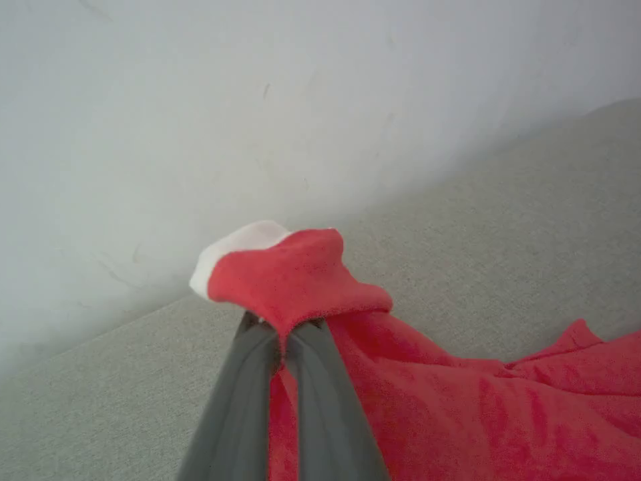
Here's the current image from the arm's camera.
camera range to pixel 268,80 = 31.2 centimetres
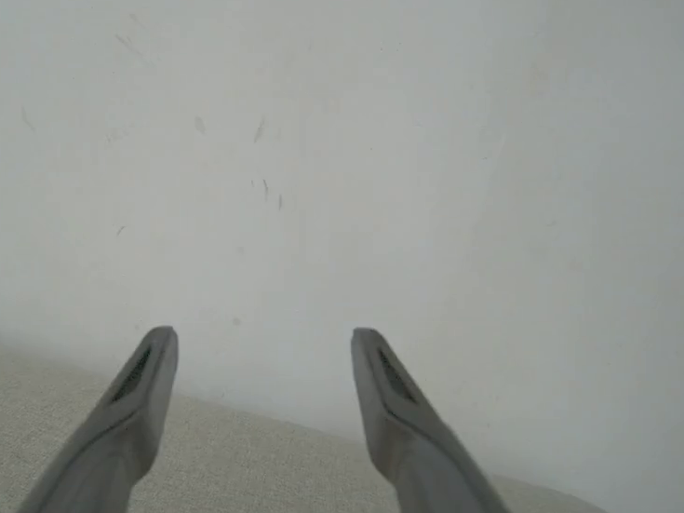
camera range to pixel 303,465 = 38.6 centimetres
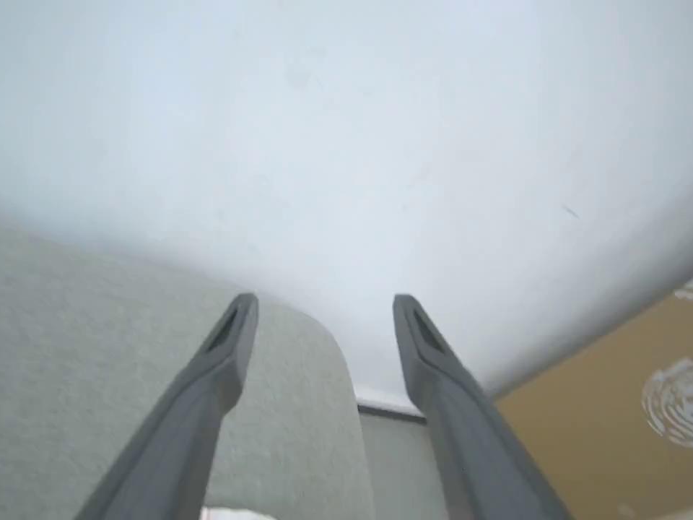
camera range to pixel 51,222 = 40.0 centimetres
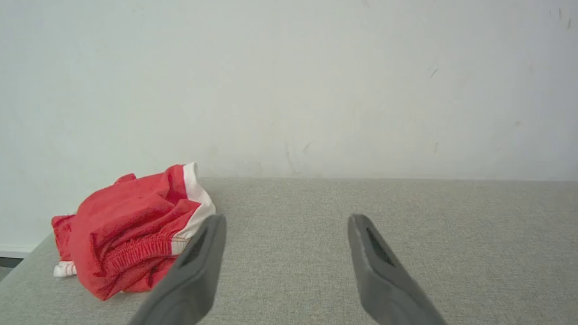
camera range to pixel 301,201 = 39.1 centimetres
